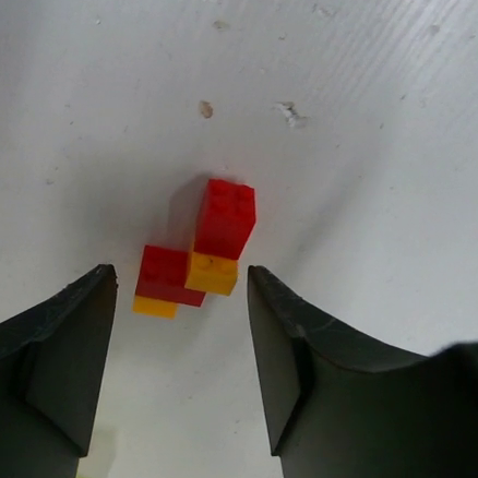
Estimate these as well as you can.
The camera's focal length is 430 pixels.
**Ignore everything else; how wide is the orange-yellow brick @ (210, 273) in meters? Digits only.**
0.017

